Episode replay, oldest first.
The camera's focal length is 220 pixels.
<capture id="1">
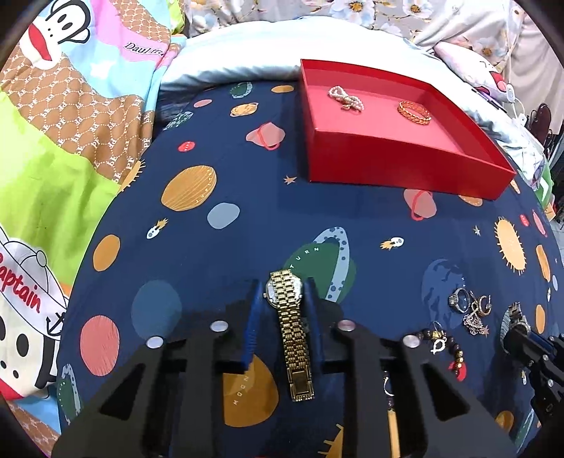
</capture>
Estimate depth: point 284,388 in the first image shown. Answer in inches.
~3.8 inches

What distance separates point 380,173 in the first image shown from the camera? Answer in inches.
~6.2 inches

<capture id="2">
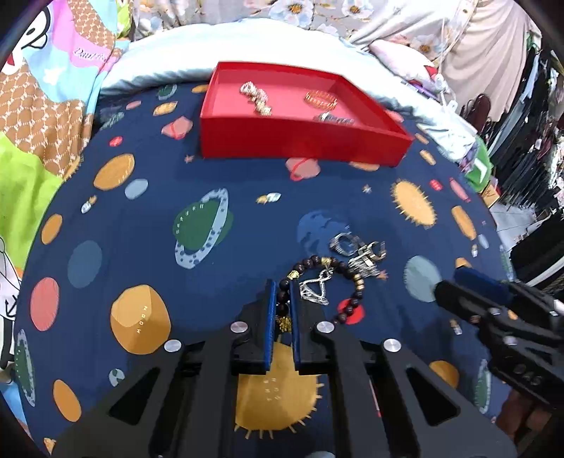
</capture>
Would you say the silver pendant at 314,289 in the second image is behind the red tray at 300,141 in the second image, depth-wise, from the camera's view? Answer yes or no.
No

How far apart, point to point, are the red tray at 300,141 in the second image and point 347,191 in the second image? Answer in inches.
~2.7 inches

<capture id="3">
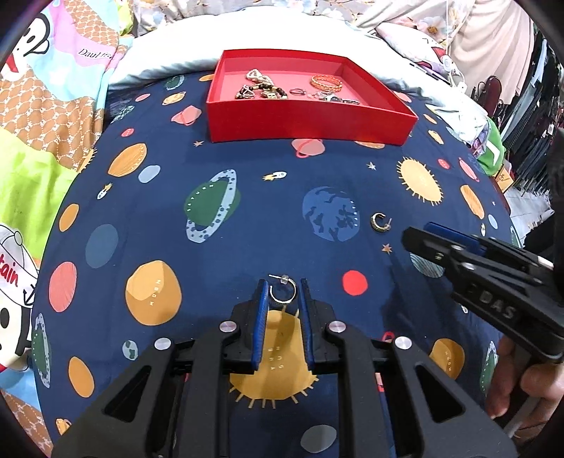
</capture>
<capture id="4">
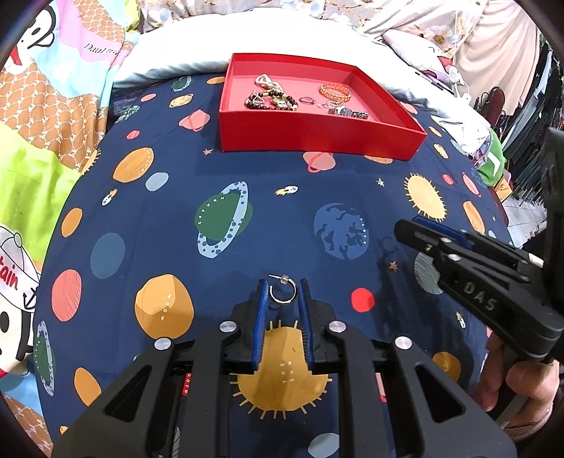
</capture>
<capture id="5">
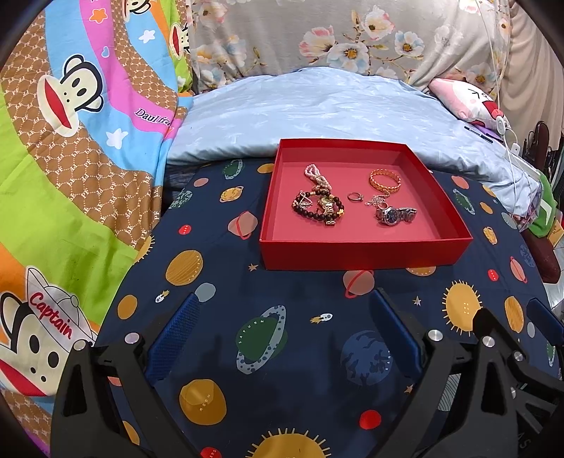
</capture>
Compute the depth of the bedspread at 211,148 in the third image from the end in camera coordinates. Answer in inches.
~8.0 inches

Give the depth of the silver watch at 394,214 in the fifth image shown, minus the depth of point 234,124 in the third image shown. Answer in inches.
2.8 inches

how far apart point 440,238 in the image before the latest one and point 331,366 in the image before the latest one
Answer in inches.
~4.2 inches

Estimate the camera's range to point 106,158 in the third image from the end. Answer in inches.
~7.5 inches

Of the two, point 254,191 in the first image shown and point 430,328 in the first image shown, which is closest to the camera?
Point 430,328 in the first image shown

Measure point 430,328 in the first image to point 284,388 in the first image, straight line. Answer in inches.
~3.9 inches

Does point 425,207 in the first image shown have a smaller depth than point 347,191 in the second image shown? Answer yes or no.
Yes

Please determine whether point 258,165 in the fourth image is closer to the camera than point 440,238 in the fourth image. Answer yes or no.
No

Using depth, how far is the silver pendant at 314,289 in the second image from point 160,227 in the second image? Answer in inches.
~5.0 inches

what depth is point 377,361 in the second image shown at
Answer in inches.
~2.5 inches

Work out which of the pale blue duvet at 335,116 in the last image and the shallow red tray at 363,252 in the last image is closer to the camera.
The shallow red tray

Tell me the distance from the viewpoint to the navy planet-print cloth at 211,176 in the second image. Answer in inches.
~7.4 inches

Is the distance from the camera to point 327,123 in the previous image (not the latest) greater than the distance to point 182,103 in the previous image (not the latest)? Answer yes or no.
No

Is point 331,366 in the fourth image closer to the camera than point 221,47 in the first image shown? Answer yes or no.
Yes

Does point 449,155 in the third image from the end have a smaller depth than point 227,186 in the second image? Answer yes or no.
No

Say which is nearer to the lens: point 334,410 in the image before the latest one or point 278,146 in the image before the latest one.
Point 334,410 in the image before the latest one

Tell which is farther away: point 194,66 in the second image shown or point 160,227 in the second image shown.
Point 194,66 in the second image shown

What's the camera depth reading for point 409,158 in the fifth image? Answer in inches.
~13.0 inches

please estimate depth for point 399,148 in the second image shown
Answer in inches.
~8.9 inches

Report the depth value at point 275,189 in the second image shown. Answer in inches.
~7.6 inches

